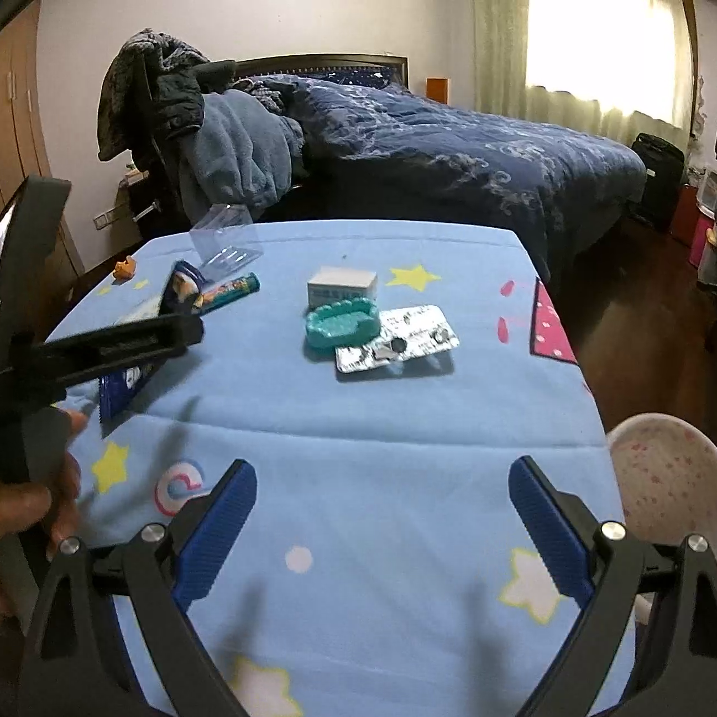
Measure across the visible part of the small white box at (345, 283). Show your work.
True span ≈ 5.4 cm
Opposite edges: (307, 289), (376, 279)
Span in the image = √((376 − 307)² + (289 − 279)²) = 70 px
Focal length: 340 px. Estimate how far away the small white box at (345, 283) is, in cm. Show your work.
Depth = focal length × true span / span in the image = 340 × 5.4 / 70 = 26.2 cm
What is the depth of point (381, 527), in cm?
14.9
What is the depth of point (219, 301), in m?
0.28
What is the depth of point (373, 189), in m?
0.70
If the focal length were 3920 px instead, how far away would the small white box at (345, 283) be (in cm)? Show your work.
Depth = focal length × true span / span in the image = 3920 × 5.4 / 70 = 302.4 cm
